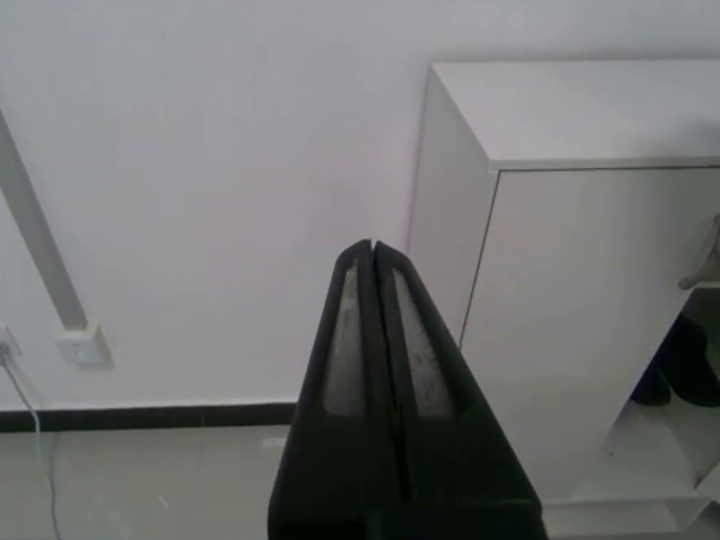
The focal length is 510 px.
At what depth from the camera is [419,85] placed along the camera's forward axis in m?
0.585

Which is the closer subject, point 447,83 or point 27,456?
point 447,83

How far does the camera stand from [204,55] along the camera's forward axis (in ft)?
1.785

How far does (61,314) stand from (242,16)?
0.484 metres

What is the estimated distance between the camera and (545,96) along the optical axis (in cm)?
46.7

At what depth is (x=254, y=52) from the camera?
1.796ft

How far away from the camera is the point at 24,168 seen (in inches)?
23.51

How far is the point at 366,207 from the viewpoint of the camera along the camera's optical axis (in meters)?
0.675

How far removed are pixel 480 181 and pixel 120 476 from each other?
79.7 cm

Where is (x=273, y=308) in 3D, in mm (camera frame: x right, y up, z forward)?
(-130, -57, 770)

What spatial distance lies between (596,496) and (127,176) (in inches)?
30.75

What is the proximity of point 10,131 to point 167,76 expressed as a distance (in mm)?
198

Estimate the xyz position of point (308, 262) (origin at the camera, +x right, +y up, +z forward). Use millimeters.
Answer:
(-73, 10, 721)

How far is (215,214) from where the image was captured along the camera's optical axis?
0.660 m

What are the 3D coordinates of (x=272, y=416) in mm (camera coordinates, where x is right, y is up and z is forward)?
(-160, -265, 923)

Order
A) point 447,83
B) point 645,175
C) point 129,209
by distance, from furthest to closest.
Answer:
point 129,209 > point 447,83 > point 645,175

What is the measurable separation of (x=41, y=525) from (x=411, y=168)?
800mm

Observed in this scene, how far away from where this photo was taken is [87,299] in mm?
724

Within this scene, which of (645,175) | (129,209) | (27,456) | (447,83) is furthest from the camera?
(27,456)

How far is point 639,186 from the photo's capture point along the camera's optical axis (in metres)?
0.399

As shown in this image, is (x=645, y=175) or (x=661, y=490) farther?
(x=661, y=490)

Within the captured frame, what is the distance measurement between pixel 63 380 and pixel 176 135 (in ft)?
1.637

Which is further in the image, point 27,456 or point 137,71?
point 27,456
